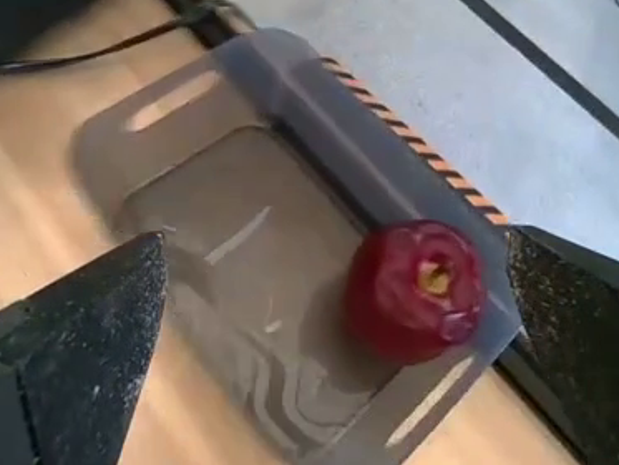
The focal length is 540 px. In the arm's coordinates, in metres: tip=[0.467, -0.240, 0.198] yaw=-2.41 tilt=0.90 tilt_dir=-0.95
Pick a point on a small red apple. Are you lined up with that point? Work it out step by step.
Small red apple: at (419, 288)
Spot straight below the gripper: (246, 399)
Offset right in the picture ≈ 0.068 m
Offset up in the picture ≈ 0.037 m
Picture right, in the arm's axes = (cos(yaw), sin(yaw)) = (cos(-2.41), sin(-2.41)) = (-0.744, -0.668)
Picture up, in the arm's axes = (-sin(yaw), cos(yaw)) = (0.668, -0.744)
Move = offset right · picture right + offset up · picture up = 0.068 · (-0.744, -0.668) + 0.037 · (0.668, -0.744) = (-0.026, -0.073) m
Target = tip + move = (0.467, -0.240) + (-0.026, -0.073) = (0.441, -0.313) m
Distance to move = √((-0.026)² + (-0.073)²) = 0.077 m
Lined up (within 0.02 m)? 0.077 ≥ 0.02, so no
